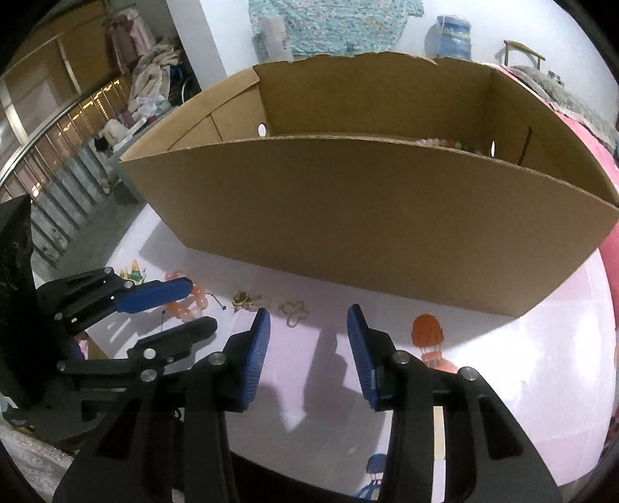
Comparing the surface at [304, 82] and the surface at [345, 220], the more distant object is the surface at [304, 82].
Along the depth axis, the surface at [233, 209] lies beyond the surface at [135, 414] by 8 cm.
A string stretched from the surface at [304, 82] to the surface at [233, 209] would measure 22 cm.
